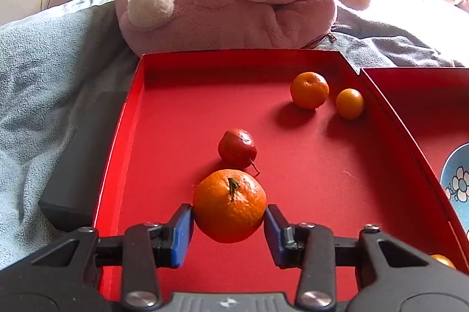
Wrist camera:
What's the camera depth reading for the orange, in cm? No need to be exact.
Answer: 14 cm.
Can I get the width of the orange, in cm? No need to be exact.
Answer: 4 cm.
